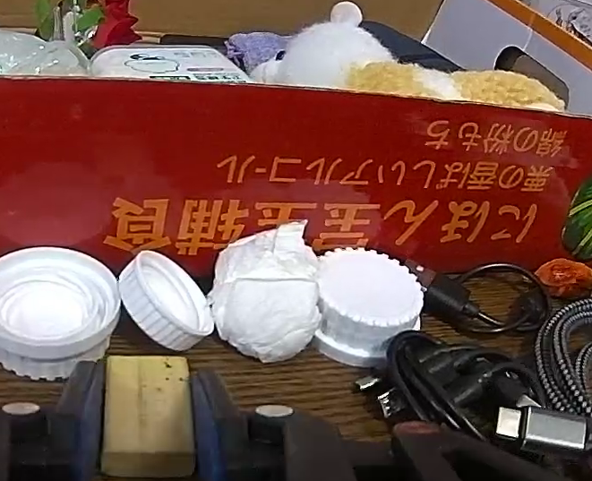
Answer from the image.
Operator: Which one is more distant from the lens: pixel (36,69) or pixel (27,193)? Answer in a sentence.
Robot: Pixel (36,69) is further away.
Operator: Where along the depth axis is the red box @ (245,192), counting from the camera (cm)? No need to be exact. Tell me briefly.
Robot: 20 centimeters.
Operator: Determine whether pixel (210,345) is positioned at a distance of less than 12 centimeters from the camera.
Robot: no
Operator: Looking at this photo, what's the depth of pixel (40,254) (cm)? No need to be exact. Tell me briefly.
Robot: Looks like 18 centimeters.
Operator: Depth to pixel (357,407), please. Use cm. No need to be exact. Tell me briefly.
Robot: Close to 19 centimeters.
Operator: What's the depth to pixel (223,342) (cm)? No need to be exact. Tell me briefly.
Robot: Around 20 centimeters.
